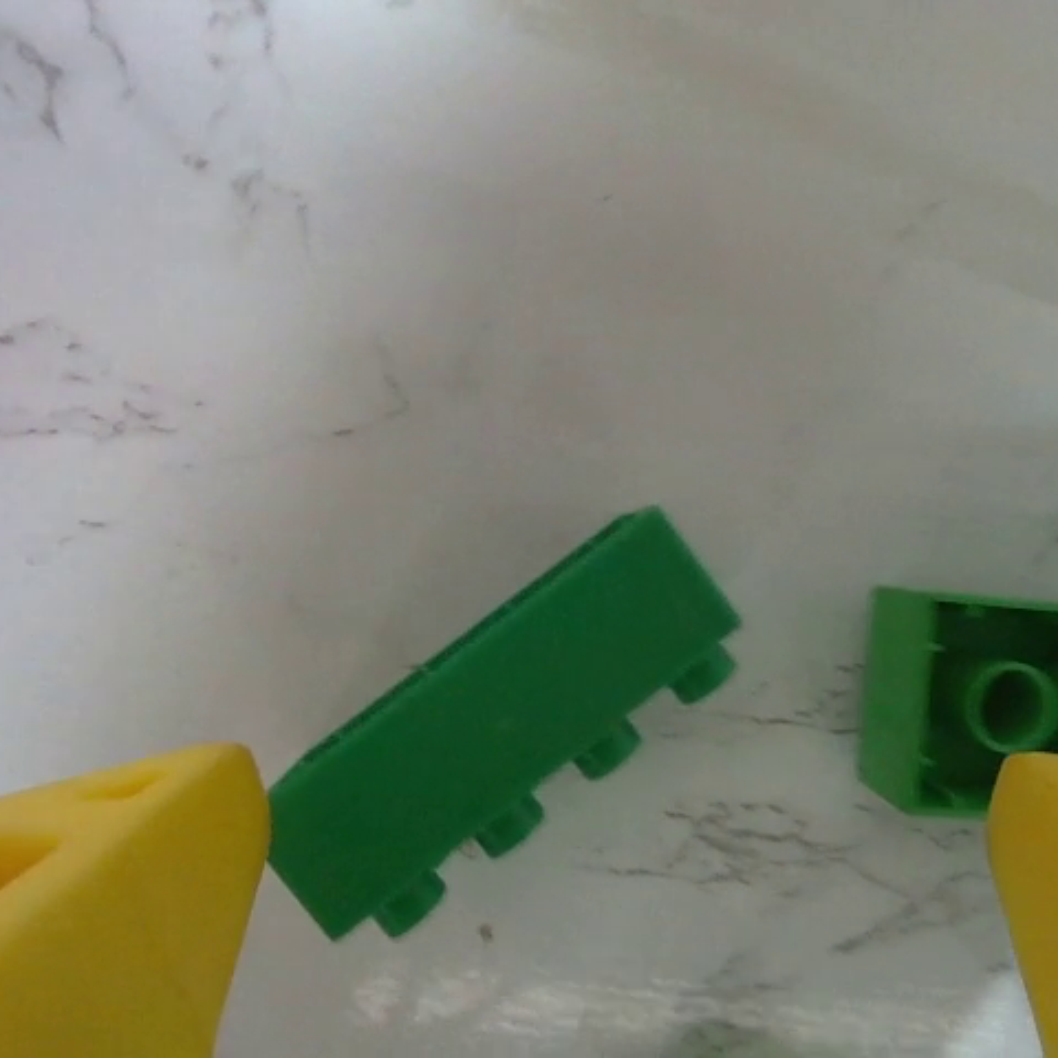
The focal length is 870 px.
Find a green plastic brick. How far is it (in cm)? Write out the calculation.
Position in the image: (437, 765)
Endpoints: (294, 891), (702, 572)
Apparent size = sqrt((702 - 294)^2 + (891 - 572)^2) = 518 px
Physical size: about 6.3 cm
Distance from the camera = focal length * physical size / apparent size = 870 * 6.3 / 518 = 10.6 cm
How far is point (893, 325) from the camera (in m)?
0.144
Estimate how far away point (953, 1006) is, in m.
0.144
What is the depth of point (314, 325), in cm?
13.4
